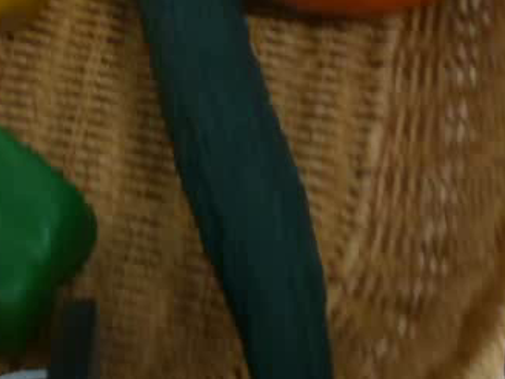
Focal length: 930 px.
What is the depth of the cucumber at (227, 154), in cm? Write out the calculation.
Actual size ≈ 3.4 cm
Opposite edges: (177, 169), (283, 138)
Size in the image = √((283 − 177)² + (169 − 138)²) = 110 px
Distance from the camera = focal length × actual size / size in the image = 930 × 3.4 / 110 = 28.7 cm
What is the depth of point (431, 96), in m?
0.335
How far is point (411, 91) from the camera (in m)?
0.340
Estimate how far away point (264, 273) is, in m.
0.265
